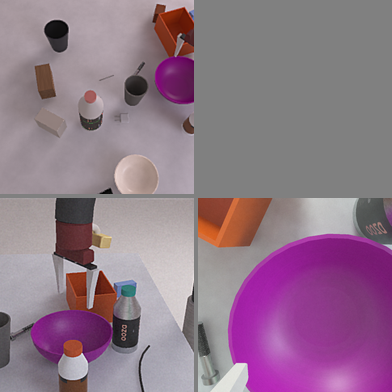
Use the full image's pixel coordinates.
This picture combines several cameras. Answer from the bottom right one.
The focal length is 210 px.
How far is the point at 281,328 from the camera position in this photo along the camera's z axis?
8.95 inches

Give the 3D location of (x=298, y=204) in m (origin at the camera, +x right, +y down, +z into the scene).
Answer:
(0.004, -0.087, 0.205)

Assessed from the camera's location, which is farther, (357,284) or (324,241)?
(357,284)

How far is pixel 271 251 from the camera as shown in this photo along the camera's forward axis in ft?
0.711

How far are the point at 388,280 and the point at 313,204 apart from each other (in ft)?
0.330

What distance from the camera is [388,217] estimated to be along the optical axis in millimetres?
121

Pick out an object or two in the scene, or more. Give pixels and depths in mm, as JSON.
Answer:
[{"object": "bolt", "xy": [205, 355], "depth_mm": 232}, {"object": "bowl", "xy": [332, 319], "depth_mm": 226}]

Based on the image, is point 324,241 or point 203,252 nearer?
point 324,241

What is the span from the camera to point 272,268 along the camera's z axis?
0.595 ft

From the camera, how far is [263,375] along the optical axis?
20.4 cm

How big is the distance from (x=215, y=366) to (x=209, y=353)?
0.023 m

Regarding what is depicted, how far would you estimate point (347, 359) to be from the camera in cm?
22.9

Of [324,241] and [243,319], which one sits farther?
[243,319]

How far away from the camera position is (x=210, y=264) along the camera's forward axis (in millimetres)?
223

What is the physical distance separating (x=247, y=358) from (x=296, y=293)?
78mm

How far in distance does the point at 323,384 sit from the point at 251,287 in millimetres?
127

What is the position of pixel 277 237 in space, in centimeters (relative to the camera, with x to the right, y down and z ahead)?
(-1.8, -5.7, 21.3)

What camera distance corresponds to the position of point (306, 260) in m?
0.194
